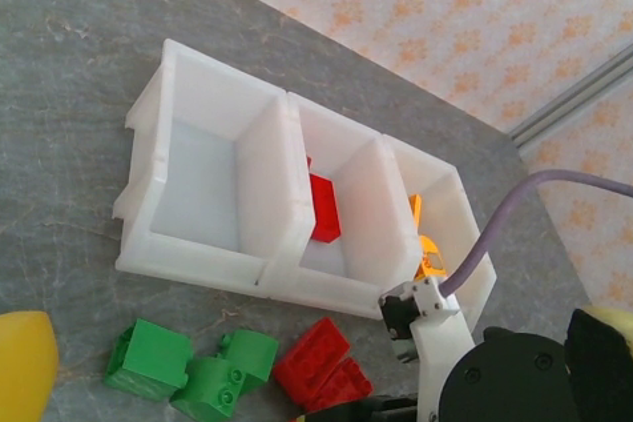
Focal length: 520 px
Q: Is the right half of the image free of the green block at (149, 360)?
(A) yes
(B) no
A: A
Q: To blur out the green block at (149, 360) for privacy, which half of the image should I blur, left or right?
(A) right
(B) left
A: B
